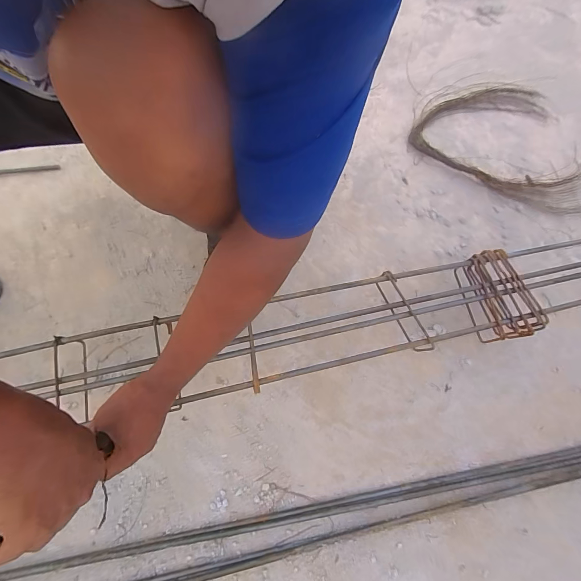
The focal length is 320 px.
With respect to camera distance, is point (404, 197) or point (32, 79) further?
point (404, 197)

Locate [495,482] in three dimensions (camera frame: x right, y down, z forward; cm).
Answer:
(35.6, 33.5, 58.2)

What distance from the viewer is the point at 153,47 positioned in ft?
0.607

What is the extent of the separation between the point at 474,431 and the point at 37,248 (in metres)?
0.973

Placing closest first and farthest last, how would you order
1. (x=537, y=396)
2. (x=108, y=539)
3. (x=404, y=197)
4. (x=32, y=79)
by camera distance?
(x=32, y=79) < (x=108, y=539) < (x=537, y=396) < (x=404, y=197)

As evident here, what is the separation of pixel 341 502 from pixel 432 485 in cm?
16.2

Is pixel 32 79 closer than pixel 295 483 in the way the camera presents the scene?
Yes

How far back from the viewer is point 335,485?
575 mm

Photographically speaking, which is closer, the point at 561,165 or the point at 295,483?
the point at 295,483

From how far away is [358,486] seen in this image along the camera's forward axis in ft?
1.886

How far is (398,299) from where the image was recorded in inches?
24.50

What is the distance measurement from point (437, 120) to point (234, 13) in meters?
0.872

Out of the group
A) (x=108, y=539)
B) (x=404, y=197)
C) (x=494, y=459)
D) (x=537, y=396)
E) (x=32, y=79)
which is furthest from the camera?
(x=404, y=197)

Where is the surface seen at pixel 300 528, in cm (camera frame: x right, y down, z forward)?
(1.5, 39.7, 54.8)

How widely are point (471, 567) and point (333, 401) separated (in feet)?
1.077

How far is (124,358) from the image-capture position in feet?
2.099

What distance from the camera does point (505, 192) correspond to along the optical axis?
820mm

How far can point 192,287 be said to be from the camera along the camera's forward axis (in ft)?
2.248

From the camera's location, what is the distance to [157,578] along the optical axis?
1.697 feet

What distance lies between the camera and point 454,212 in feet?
2.646

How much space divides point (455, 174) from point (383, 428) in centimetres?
62.2

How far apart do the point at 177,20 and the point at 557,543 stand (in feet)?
2.961

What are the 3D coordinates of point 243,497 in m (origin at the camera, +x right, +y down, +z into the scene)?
(-0.081, 0.355, 0.561)
